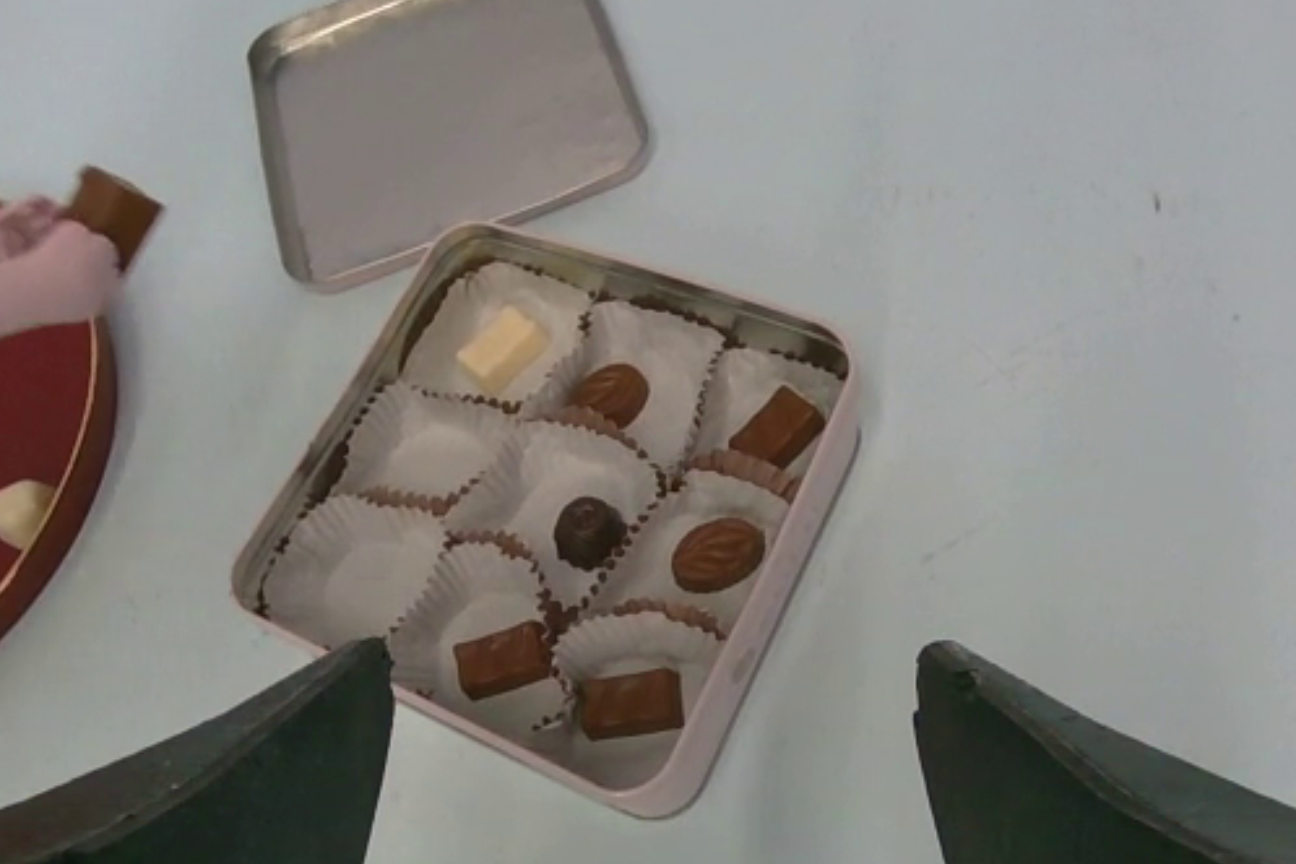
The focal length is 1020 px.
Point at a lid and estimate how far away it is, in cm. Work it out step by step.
Location: (451, 94)
Opposite edges: (266, 174), (613, 39)
Span in the image = sqrt((613 - 266)**2 + (174 - 39)**2) = 372 px
Real span ~ 18.8 cm
Distance from the camera = focal length * real span / span in the image = 1020 * 18.8 / 372 = 51.5 cm
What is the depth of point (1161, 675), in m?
0.345
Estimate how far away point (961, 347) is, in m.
0.406
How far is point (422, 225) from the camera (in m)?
0.483
